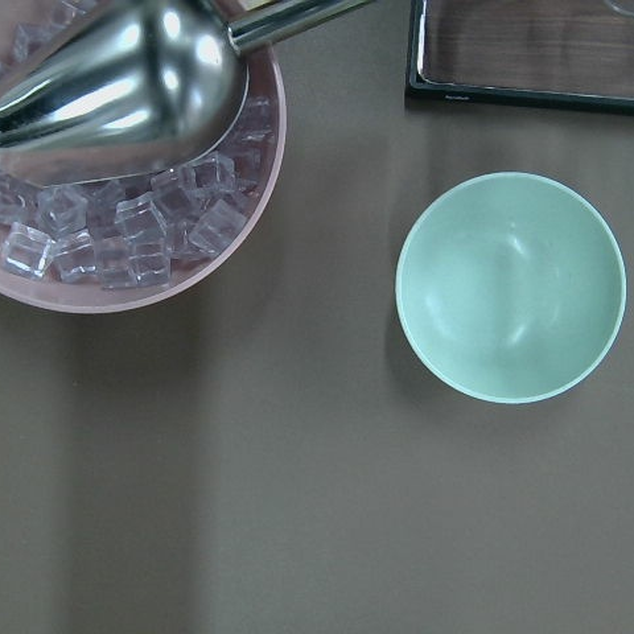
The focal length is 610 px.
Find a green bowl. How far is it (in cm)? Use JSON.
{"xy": [511, 270], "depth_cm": 40.5}
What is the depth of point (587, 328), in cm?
37.4
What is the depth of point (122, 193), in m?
0.350
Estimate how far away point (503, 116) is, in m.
0.416
